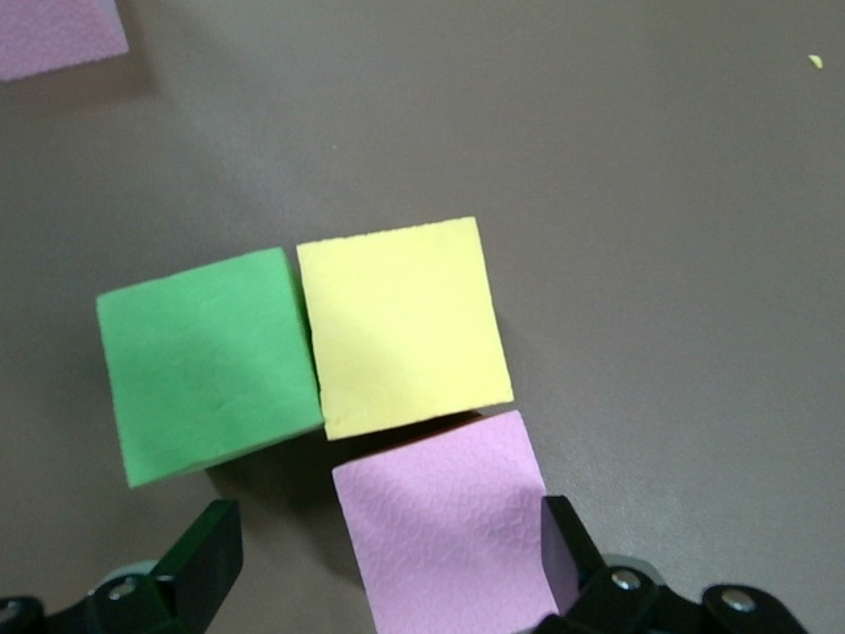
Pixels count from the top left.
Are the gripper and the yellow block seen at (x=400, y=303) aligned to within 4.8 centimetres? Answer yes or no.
no
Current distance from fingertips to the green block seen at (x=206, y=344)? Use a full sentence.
The distance separating the green block seen at (x=206, y=344) from the fingertips is 7.7 centimetres.
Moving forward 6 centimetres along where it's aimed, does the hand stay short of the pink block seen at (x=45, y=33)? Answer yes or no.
yes
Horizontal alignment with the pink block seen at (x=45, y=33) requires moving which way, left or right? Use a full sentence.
With the gripper as reference, the pink block seen at (x=45, y=33) sits to the left.
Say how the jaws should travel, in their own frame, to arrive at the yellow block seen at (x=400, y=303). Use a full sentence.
Move the gripper 0.3 centimetres right, 6.4 centimetres up and 0.9 centimetres forward.
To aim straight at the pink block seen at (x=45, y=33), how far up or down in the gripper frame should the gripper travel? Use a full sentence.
Relative to where the jaws point in the wrist view, the pink block seen at (x=45, y=33) is 17.5 centimetres up.
